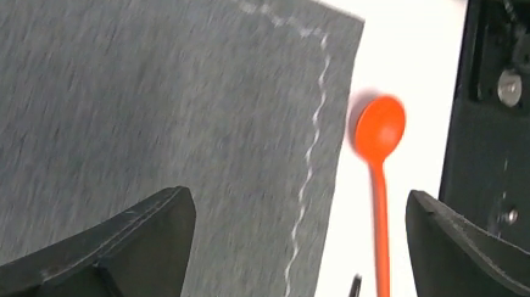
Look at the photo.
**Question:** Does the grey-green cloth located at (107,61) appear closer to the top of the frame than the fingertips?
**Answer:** yes

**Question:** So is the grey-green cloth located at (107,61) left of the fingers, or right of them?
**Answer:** left

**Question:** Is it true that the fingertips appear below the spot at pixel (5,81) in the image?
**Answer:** yes

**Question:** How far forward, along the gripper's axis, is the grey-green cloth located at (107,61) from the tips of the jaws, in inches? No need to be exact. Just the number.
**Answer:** 4

